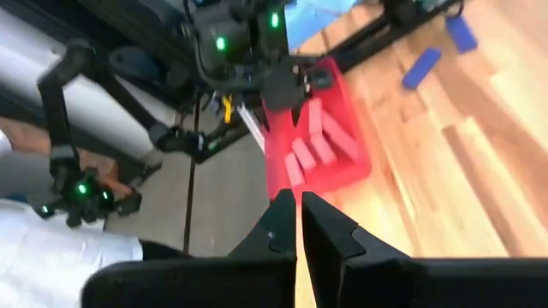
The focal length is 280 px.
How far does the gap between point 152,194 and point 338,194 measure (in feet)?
9.00

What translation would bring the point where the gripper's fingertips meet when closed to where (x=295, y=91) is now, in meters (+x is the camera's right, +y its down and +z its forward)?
(0.014, -0.108, 0.288)

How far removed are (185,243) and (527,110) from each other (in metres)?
2.19

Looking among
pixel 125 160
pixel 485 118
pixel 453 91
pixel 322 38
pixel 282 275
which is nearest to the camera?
pixel 282 275

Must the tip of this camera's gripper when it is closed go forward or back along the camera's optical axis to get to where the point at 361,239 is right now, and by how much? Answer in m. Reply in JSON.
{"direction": "back", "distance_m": 0.042}

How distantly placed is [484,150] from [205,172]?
86.15 inches

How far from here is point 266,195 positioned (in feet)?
5.84

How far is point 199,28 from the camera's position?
0.35 m

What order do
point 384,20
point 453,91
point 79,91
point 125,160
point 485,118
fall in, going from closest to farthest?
1. point 485,118
2. point 453,91
3. point 384,20
4. point 79,91
5. point 125,160

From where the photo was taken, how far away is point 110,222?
3209 mm

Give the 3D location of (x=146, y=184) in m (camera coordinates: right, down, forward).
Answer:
(-1.441, 0.336, 3.015)

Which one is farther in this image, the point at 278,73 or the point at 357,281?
the point at 278,73

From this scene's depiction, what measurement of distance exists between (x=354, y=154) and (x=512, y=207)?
0.752ft

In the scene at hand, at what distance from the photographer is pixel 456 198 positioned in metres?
0.37

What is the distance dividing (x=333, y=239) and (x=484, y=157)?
1.324 feet

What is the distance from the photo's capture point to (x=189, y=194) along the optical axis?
2.38m

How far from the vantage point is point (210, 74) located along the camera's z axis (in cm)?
37.8

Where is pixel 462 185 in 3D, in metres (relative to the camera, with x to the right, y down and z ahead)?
(0.251, 0.043, 0.375)

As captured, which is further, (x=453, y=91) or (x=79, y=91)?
(x=79, y=91)

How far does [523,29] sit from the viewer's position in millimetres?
403

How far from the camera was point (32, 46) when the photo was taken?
2229mm

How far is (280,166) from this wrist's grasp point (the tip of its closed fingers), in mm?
462

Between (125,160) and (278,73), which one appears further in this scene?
(125,160)

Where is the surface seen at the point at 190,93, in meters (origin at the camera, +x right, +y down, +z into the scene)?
(-0.992, -0.675, 3.112)

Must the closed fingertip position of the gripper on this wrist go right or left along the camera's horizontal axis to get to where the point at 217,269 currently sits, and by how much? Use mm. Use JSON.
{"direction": "left", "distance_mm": 18}

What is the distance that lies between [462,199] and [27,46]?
305.3 cm

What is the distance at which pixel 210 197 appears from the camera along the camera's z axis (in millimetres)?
2164
